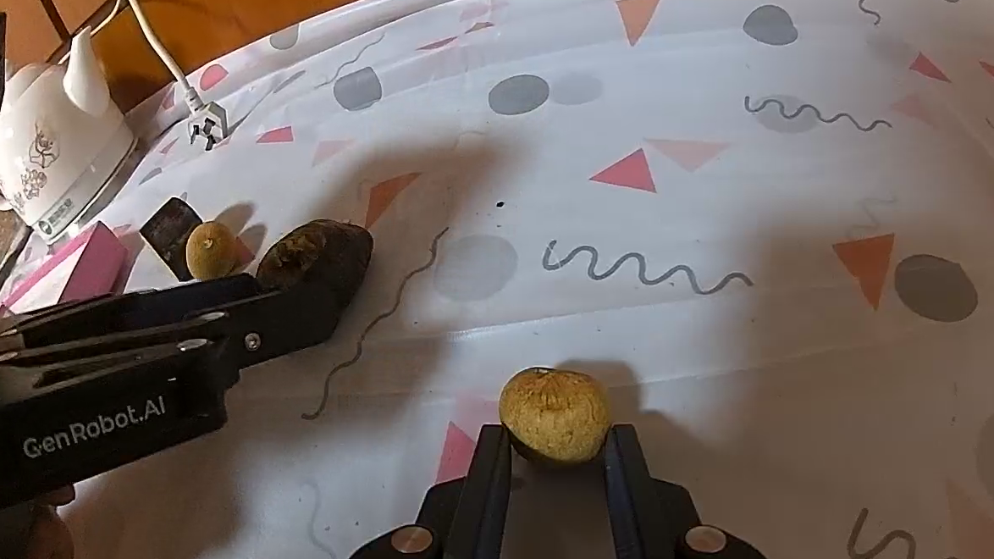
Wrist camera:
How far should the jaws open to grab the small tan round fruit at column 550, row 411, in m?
The small tan round fruit at column 550, row 411: about 0.026 metres.
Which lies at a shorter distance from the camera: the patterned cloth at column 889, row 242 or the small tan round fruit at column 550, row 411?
It's the small tan round fruit.
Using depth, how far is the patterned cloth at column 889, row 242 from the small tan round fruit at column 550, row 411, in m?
The distance is about 0.127 metres.
